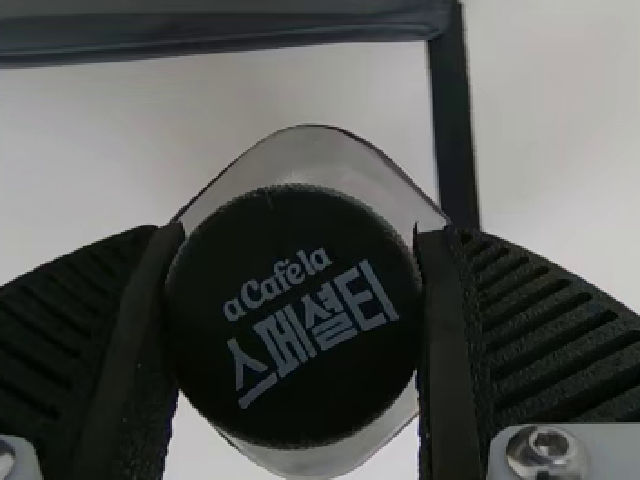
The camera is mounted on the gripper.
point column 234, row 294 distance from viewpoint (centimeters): 9.8
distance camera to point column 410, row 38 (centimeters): 32.6
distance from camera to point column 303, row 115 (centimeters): 32.4
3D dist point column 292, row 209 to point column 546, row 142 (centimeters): 25.4
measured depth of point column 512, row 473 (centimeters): 6.3
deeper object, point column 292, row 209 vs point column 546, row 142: point column 546, row 142
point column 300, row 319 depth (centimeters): 9.8
